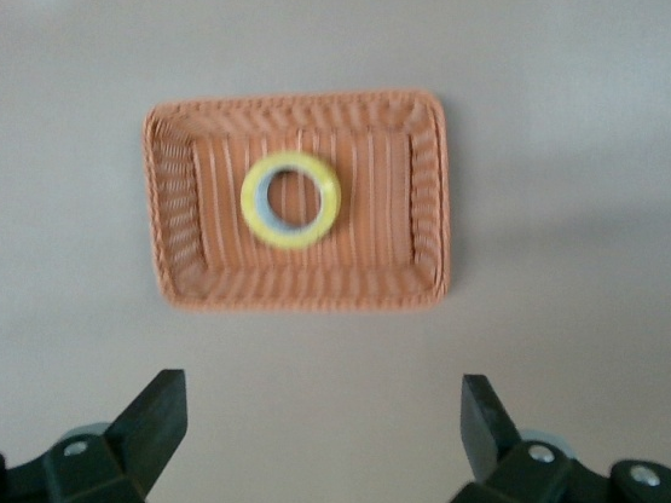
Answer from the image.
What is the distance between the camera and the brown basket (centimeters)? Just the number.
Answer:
59.2
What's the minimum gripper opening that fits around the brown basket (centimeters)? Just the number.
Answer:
24.4
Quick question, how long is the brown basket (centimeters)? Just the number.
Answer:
34.4
